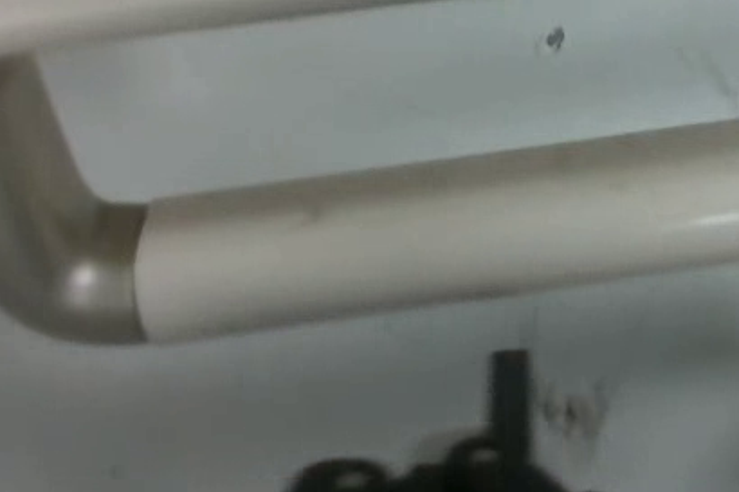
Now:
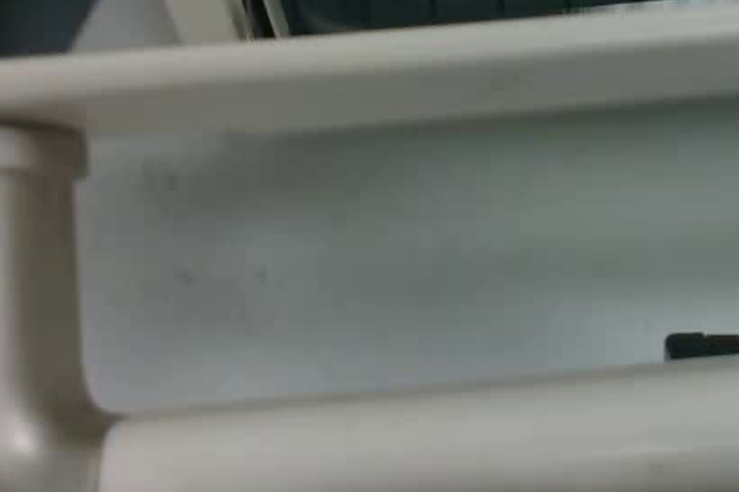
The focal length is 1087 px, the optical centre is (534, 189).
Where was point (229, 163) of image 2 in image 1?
out of view
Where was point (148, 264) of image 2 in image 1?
out of view
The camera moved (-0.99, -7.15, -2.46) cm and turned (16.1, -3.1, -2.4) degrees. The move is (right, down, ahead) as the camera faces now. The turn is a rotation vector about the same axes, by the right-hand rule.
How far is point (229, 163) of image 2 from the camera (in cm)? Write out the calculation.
In image 1: out of view, so can't triangulate
Depth by eye ≈ 40.5 cm
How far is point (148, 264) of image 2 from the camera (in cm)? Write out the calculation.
In image 1: out of view, so can't triangulate
Depth by eye ≈ 38.2 cm
